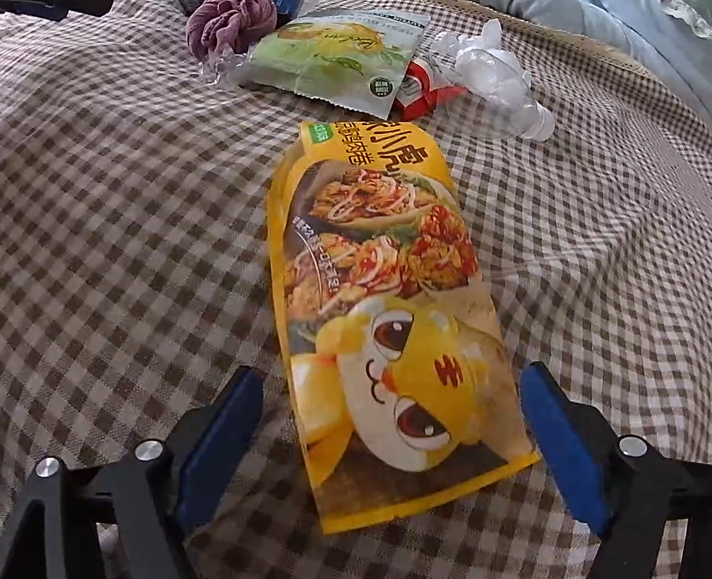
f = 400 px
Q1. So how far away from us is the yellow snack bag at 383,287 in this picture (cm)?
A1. approximately 11.9cm

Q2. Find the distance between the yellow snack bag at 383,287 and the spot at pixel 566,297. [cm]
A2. approximately 10.7cm

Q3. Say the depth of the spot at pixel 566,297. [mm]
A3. approximately 173mm

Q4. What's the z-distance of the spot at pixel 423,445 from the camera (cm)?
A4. approximately 10.1cm

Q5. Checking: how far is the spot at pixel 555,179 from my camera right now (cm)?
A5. approximately 26.3cm

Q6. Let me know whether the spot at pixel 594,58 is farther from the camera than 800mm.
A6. no

